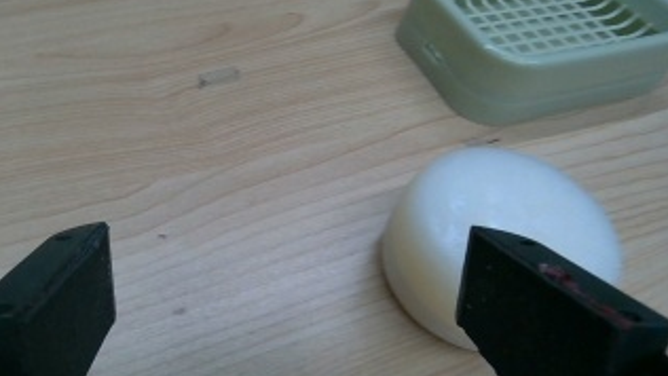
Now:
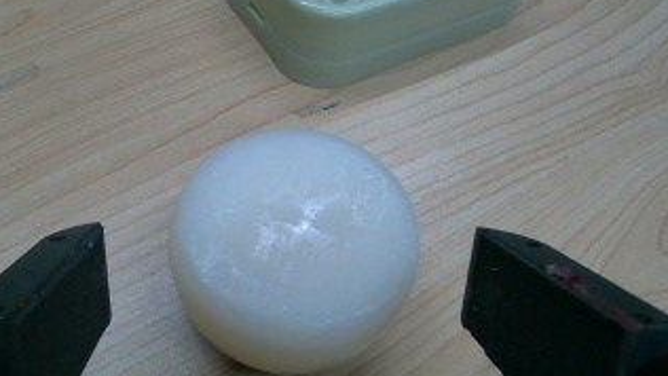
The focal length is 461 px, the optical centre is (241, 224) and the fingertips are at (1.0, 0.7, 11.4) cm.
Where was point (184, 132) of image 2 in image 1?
[369, 143]
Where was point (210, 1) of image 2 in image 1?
[381, 38]
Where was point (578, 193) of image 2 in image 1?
out of view
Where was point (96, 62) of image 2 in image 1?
[288, 74]
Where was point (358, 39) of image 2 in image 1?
[528, 86]
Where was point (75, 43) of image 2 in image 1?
[268, 56]
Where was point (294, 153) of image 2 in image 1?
[510, 167]
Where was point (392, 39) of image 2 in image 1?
[555, 90]
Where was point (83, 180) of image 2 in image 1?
[286, 169]
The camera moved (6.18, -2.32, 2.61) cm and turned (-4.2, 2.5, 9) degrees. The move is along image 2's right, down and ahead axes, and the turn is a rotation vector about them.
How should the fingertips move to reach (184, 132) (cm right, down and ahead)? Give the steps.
Match in image 1: (369, 143)
Lens distortion: small
Corrected for the turn = (369, 143) rotated by (4.2, -2.5, -9) degrees = (333, 91)
Shift in x = 333 - 184 = 149 px
Pixels from centre = 333 - 241 = 92 px
Depth = (focal length * move right - pixels from centre * move ahead) / shift = (461 * 6.18 - 92 * 2.61) / 149 = (2848.98 - 240.12) / 149 = 2608.86 / 149 = 17.5 cm
Right of the camera = (x - centre x) * depth / focal length = (184 - 241) * 17.5 / 461 = -2.2 cm
Down from the camera = (y - centre y) * depth / focal length = (132 - 224) * 17.5 / 461 = -3.5 cm
Offset = (right, down, depth) - fingertips = (-2.2, -3.5, 17.5) - (1.0, 0.7, 11.4) = (-3.2, -4.2, 6.1) cm
Is that point where the fingertips would close? no
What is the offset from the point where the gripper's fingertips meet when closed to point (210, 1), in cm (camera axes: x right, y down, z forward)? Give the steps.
Match in image 1: (381, 38)
Lens distortion: small
Corrected for the turn = (381, 38) rotated by (4.2, -2.5, -9) degrees = (330, -19)
Shift in x = 330 - 210 = 120 px
Pixels from centre = 330 - 241 = 89 px
Depth = (focal length * move right - pixels from centre * move ahead) / shift = (461 * 6.18 - 89 * 2.61) / 120 = (2848.98 - 232.29) / 120 = 2616.69 / 120 = 21.8 cm
Right of the camera ≈ -1.5 cm
Down from the camera ≈ -10.7 cm
Offset = (right, down, depth) - fingertips = (-1.5, -10.7, 21.8) - (1.0, 0.7, 11.4) = (-2.5, -11.4, 10.4) cm
Is that point where the fingertips would close? no
